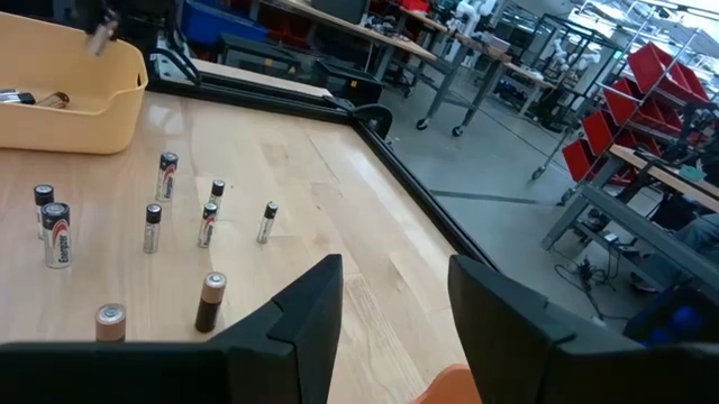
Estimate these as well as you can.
Which of the silvery battery seen at (210, 208) or the small dark battery seen at (216, 279) survives longer if the picture is cropped upward from its bottom? -> The silvery battery.
Turn the image upside down: which of the silvery battery seen at (210, 208) or the small dark battery seen at (216, 279) would now appear higher? -> The small dark battery.
In an image editor, if I drag the gripper horizontally until it overlaps the silvery battery seen at (210, 208), which direction, left or right, do I drag? -> Left.
If a spotlight crossed the photo starting at the right edge, would it light the silvery battery seen at (210, 208) after or before lighting the centre? -> After.
